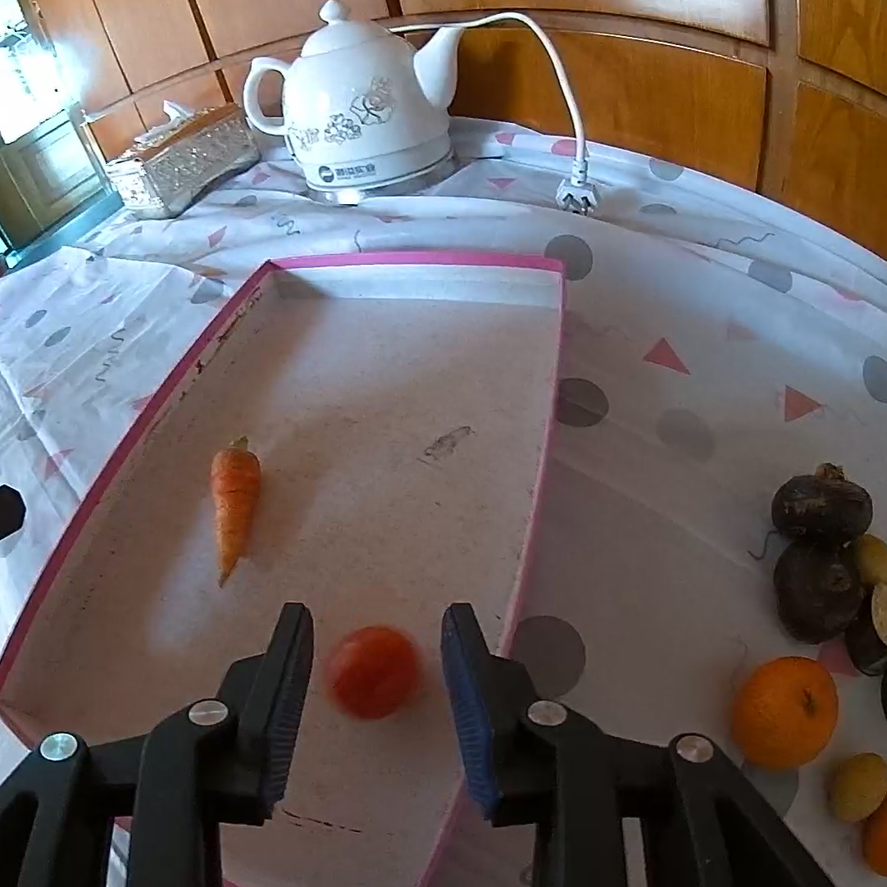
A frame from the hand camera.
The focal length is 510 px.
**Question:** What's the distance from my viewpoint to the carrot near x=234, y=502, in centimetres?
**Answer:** 20.2

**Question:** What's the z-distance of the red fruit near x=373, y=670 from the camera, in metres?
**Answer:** 0.141

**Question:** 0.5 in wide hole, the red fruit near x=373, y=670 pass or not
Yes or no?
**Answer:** no

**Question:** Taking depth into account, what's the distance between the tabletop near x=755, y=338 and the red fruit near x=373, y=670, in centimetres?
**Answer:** 27.3

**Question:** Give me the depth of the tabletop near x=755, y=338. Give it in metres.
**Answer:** 0.223

